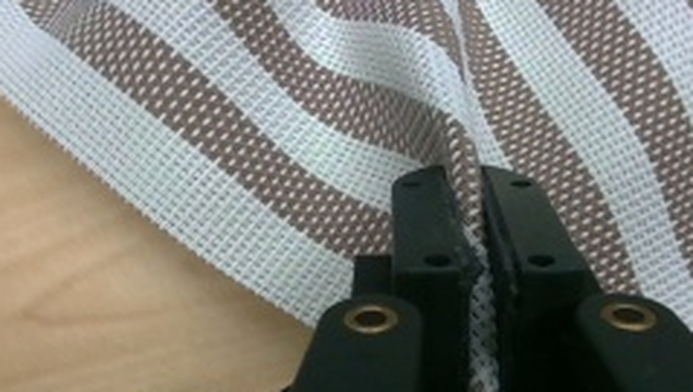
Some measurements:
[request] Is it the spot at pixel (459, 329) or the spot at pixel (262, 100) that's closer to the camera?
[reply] spot at pixel (459, 329)
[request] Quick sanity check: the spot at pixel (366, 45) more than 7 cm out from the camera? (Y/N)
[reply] Y
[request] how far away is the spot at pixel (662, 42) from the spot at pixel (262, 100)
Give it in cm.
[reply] 9
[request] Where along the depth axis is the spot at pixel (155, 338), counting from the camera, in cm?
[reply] 14
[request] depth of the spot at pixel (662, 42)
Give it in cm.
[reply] 14
